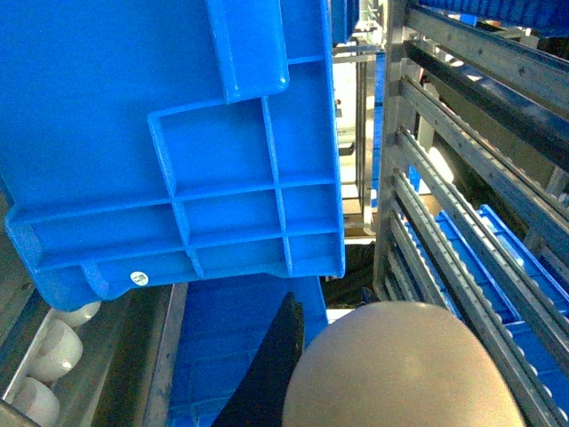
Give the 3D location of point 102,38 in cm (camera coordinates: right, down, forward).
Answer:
(-7.6, -7.3, 14.1)

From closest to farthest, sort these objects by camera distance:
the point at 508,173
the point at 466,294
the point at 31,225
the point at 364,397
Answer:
the point at 364,397
the point at 31,225
the point at 508,173
the point at 466,294

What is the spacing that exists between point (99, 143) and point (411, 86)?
93.2 cm

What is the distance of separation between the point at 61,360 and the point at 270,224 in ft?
0.520

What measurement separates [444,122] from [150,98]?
0.757 m

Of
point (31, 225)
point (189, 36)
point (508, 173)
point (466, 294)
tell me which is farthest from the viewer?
point (466, 294)

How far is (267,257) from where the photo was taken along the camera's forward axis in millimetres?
196

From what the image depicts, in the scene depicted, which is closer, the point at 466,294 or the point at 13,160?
the point at 13,160

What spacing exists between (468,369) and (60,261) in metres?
0.187

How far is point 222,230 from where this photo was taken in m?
0.185

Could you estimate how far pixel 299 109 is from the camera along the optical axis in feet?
0.524

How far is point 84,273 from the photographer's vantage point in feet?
0.608

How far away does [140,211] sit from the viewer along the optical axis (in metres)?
0.176

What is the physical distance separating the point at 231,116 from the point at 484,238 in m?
0.670

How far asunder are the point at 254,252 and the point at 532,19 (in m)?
0.584

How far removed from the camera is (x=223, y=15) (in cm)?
12.7

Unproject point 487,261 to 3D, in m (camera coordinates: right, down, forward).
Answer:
(0.365, 0.075, 0.672)

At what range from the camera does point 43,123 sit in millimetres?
155

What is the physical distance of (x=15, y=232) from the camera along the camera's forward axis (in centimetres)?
16.7

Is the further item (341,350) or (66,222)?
(66,222)

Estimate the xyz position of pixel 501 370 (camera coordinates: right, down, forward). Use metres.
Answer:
(0.393, 0.282, 0.671)

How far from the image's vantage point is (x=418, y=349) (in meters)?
0.071

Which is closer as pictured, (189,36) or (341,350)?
(341,350)
